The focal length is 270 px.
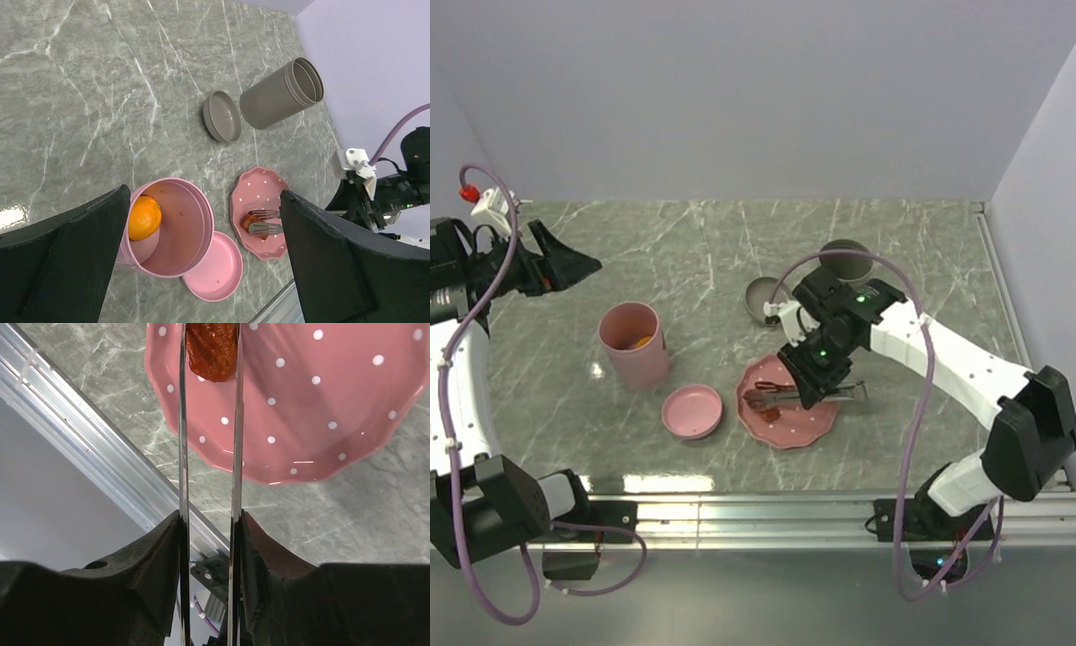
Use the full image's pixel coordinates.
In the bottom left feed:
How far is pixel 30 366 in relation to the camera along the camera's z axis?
275 mm

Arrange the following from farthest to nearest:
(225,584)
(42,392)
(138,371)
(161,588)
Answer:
(225,584)
(42,392)
(138,371)
(161,588)

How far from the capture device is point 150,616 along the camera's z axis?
0.08m

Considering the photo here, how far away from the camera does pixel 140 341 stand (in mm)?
225

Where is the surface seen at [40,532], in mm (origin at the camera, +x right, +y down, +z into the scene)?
(-304, 84, 468)

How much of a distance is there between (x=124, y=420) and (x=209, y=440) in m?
0.10

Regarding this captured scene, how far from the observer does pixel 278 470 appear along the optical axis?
23.8 centimetres

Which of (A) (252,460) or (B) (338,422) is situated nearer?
(B) (338,422)

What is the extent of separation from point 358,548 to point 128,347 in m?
0.30

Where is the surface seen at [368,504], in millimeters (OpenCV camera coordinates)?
(145, 19, 247)

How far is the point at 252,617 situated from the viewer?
8.3 cm

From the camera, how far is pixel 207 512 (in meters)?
0.32

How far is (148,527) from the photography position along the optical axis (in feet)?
1.20

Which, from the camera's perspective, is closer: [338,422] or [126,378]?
[338,422]

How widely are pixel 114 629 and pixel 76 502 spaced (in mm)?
367

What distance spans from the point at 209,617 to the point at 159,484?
25.8 cm

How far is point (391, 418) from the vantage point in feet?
0.59
